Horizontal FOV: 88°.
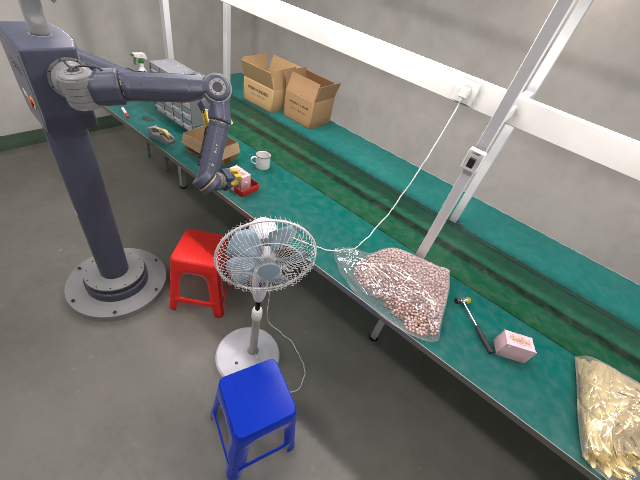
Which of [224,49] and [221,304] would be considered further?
[224,49]

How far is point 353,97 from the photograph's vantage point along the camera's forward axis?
3.550m

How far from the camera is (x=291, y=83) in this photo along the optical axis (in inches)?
92.77

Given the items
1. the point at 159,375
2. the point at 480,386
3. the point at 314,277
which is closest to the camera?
the point at 480,386

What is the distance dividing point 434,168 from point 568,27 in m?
2.085

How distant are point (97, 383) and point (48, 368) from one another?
258mm

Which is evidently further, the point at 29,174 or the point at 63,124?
the point at 29,174

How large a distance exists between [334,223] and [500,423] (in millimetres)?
1485

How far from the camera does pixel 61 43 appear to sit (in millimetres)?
1130

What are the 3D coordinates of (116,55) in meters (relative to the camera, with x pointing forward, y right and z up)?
(3.012, -1.844, 1.672)

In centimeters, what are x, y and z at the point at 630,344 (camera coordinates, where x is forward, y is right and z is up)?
(148.8, 139.0, -46.8)

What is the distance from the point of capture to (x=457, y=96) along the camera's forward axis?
51.74 inches

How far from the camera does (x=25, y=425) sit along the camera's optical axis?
4.816 feet

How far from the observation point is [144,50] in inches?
124.75

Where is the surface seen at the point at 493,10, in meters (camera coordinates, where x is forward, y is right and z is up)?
(2.498, 1.304, 1.725)

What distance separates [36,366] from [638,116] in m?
3.913

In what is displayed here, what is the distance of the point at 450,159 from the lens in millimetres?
3196

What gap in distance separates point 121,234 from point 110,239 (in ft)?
2.221

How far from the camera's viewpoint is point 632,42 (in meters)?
2.134

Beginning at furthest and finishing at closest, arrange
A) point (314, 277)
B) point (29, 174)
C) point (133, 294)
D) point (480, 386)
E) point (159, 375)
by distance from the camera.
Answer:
point (29, 174), point (314, 277), point (133, 294), point (159, 375), point (480, 386)

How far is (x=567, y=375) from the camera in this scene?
4.265 feet

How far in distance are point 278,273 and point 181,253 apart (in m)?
0.831
